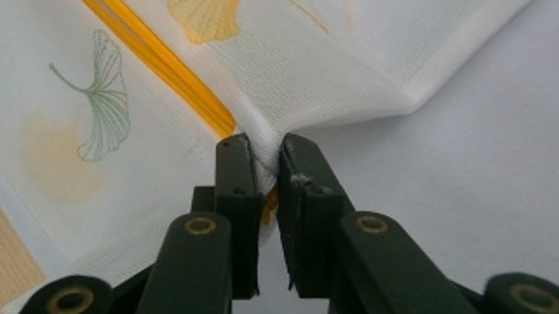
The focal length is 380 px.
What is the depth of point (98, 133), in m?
0.173
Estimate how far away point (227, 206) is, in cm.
7.8
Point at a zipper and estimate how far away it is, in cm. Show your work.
Pixel: (134, 34)
Endpoints: (125, 43), (145, 23)
Apparent span = sqrt((145 - 125)^2 + (43 - 23)^2) = 28 px
Actual span ≈ 1.3 cm
Depth = focal length * actual span / apparent span = 380 * 1.3 / 28 = 17.6 cm
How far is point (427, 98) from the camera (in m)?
0.142
